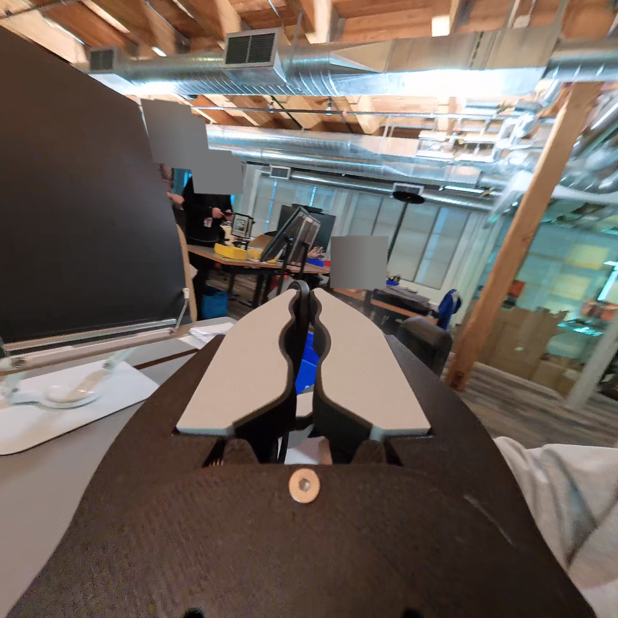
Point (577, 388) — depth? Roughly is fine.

~3.1 meters

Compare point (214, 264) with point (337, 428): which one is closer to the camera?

Point (337, 428)

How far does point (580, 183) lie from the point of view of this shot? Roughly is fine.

~3.0 meters

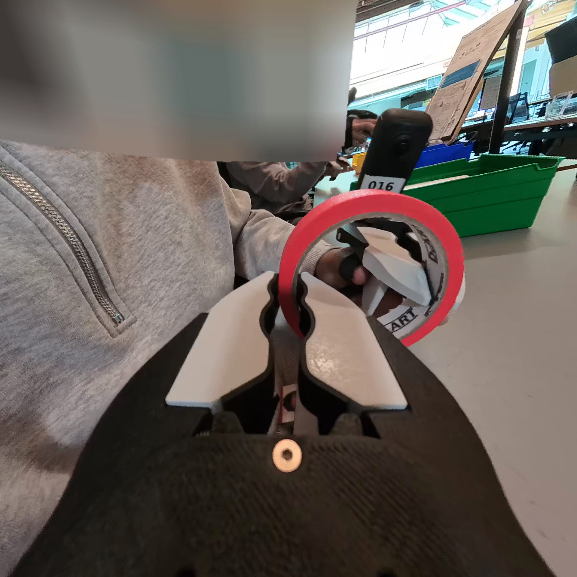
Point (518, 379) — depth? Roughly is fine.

~0.2 meters

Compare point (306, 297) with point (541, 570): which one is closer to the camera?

Point (541, 570)

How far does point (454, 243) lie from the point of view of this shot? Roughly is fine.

~0.1 meters

